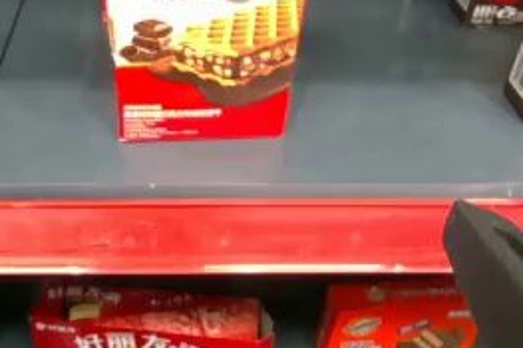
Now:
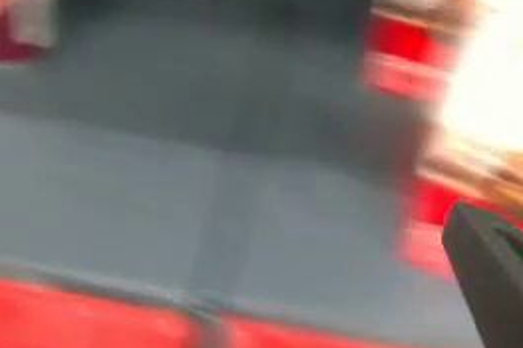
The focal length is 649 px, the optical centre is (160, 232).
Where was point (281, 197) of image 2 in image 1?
[23, 110]
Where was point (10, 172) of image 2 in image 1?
out of view
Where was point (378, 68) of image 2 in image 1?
hidden
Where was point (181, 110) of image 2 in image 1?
out of view
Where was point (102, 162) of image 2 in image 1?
out of view
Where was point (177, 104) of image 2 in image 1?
out of view
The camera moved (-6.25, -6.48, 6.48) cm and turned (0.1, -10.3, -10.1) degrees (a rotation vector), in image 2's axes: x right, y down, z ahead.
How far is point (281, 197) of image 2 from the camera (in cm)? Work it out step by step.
Match in image 1: (23, 110)
Lens distortion: small
Without the rotation = (23, 110) rotated by (-0.1, 10.3, 10.1) degrees = (164, 102)
Parallax in x = 164 − 281 = -117 px
Pixels from centre = 164 − 160 = 4 px
Depth = (focal length × move right − pixels from centre × move ahead) / parallax = (649 × (-6.25) − 4 × 6.48) / (-117) = (-4056.25 − 25.92) / (-117) = -4082.17 / (-117) = 34.9 cm
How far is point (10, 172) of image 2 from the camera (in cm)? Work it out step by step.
Match in image 1: out of view, so can't triangulate
Depth ≈ 36.2 cm
